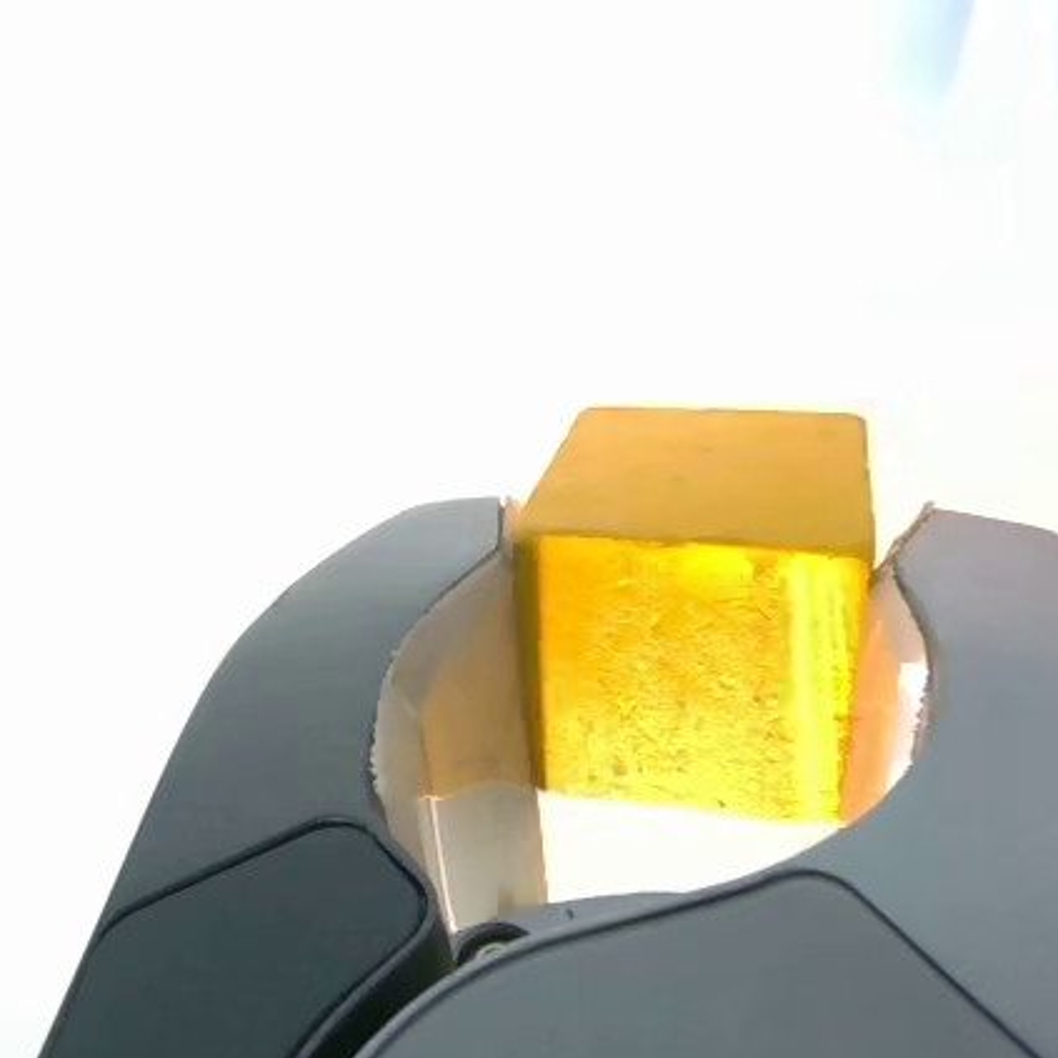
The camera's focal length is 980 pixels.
teleop here, will the yellow cube at (696, 544) fit between the pads at 60 millimeters open? True or false?
Answer:
true
What distance is the yellow cube at (696, 544) from the camera at?
Answer:
101 millimeters
